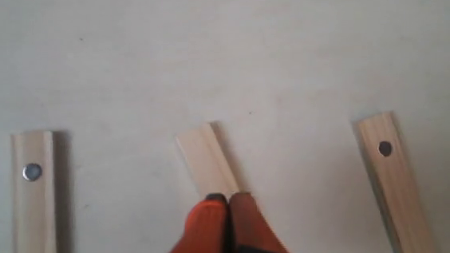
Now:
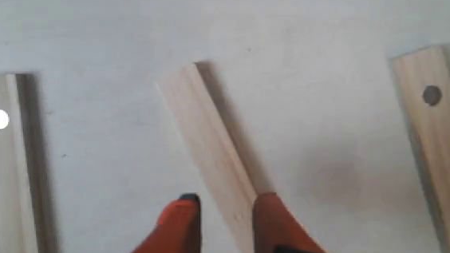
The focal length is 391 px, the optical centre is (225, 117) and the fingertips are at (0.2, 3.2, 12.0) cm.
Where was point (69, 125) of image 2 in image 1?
[95, 177]
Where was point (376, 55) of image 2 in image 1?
[343, 118]
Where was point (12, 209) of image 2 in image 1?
out of view
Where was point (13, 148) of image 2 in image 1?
[43, 199]
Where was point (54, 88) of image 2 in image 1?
[83, 144]
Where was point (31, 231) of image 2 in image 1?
out of view
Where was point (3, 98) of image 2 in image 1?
[38, 153]
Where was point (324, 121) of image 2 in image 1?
[308, 169]
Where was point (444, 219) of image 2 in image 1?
[402, 246]
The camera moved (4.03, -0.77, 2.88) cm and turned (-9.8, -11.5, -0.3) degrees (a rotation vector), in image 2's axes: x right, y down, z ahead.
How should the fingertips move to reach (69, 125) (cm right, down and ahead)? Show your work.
In image 1: (95, 177)
Lens distortion: small
Corrected for the turn = (95, 177) rotated by (9.8, 11.5, 0.3) degrees = (179, 108)
Parallax in x = 179 - 69 = 110 px
Pixels from centre = 179 - 225 = -46 px
Depth = (focal length × move right - pixels from centre × move ahead) / parallax = (391 × 4.03 - (-46) × 2.88) / 110 = (1575.73 - (-132.48)) / 110 = 1708.21 / 110 = 15.5 cm
Right of the camera = (x - centre x) × depth / focal length = (69 - 225) × 15.5 / 391 = -6.2 cm
Down from the camera = (y - centre y) × depth / focal length = (125 - 117) × 15.5 / 391 = 0.3 cm
Offset = (right, down, depth) - fingertips = (-6.2, 0.3, 15.5) - (0.2, 3.2, 12.0) = (-6.4, -2.9, 3.5) cm
If I closed now, would that point be between the fingertips? no
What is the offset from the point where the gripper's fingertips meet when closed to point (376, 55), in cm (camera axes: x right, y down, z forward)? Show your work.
In image 1: (343, 118)
Lens distortion: small
Corrected for the turn = (343, 118) rotated by (9.8, 11.5, 0.3) degrees = (438, 48)
Parallax in x = 438 - 376 = 62 px
Pixels from centre = 438 - 225 = 213 px
Depth = (focal length × move right - pixels from centre × move ahead) / parallax = (391 × 4.03 - 213 × 2.88) / 62 = (1575.73 - 613.44) / 62 = 962.29 / 62 = 15.5 cm
Right of the camera = (x - centre x) × depth / focal length = (376 - 225) × 15.5 / 391 = 6.0 cm
Down from the camera = (y - centre y) × depth / focal length = (55 - 117) × 15.5 / 391 = -2.5 cm
Offset = (right, down, depth) - fingertips = (6.0, -2.5, 15.5) - (0.2, 3.2, 12.0) = (5.8, -5.7, 3.5) cm
If I closed now, would that point be between the fingertips? no
